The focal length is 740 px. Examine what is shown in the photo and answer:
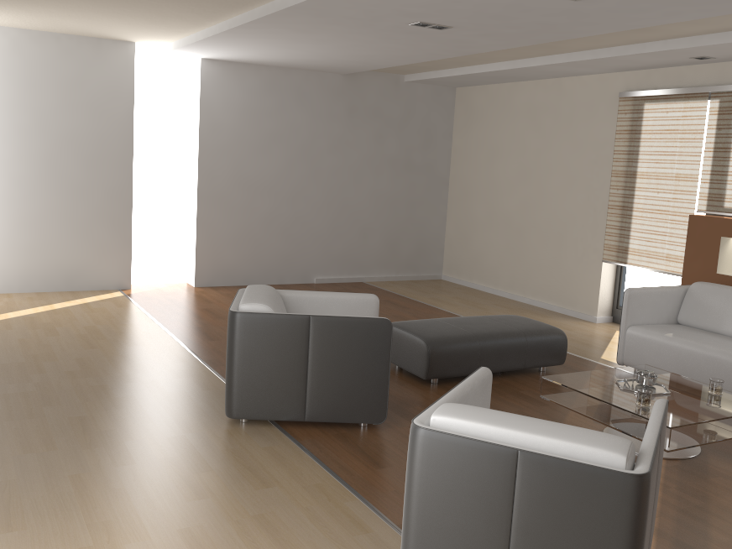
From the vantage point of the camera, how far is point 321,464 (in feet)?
12.2

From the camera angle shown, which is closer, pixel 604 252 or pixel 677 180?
pixel 677 180

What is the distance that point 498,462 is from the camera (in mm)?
2352

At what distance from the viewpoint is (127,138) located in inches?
303

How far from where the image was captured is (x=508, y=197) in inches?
347

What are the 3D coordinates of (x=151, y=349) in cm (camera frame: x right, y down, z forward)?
(-163, 57, 563)

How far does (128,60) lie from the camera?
7.57m

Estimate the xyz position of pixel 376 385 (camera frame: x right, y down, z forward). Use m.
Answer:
(0.06, 0.62, 4.17)

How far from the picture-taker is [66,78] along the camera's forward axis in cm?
731

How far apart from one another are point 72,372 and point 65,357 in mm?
392

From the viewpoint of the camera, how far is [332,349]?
4116mm

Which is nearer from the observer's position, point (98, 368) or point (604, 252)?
point (98, 368)

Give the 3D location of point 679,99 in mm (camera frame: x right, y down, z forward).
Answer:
(2818, -1576, 6765)

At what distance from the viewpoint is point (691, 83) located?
21.9ft

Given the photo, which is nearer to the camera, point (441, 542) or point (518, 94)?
point (441, 542)

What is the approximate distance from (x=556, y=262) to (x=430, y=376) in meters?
3.58

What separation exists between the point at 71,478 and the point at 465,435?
6.50 feet

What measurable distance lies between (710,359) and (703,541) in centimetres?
220

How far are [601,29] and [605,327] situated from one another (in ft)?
10.7

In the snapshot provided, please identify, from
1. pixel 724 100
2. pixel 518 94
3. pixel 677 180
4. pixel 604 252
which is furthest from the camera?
pixel 518 94

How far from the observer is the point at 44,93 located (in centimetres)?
723

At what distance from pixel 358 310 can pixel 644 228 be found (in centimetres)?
361

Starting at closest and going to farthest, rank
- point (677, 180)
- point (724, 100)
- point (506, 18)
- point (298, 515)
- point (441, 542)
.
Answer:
point (441, 542) → point (298, 515) → point (506, 18) → point (724, 100) → point (677, 180)
